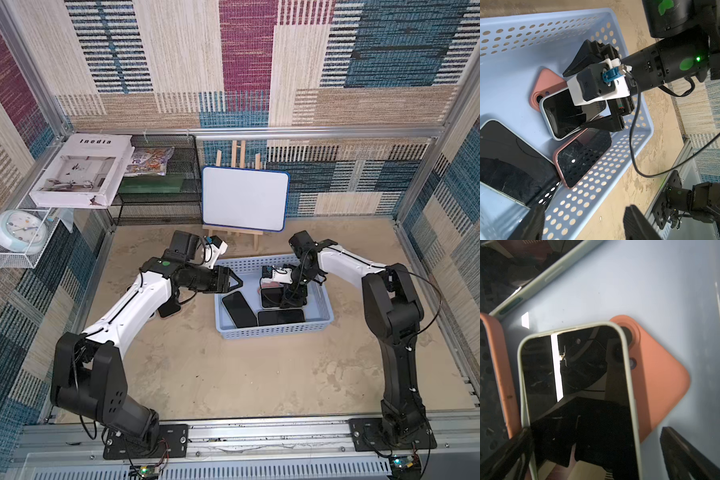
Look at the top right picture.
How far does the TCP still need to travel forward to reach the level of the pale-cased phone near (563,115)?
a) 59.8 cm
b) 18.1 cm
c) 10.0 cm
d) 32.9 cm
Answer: b) 18.1 cm
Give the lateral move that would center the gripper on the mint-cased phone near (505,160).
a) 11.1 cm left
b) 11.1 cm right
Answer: a) 11.1 cm left
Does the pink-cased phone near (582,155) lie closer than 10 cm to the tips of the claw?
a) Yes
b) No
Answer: b) No
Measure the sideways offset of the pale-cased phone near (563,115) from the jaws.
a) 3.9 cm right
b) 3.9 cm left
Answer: b) 3.9 cm left
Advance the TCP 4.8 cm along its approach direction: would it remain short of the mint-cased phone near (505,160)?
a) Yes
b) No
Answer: a) Yes
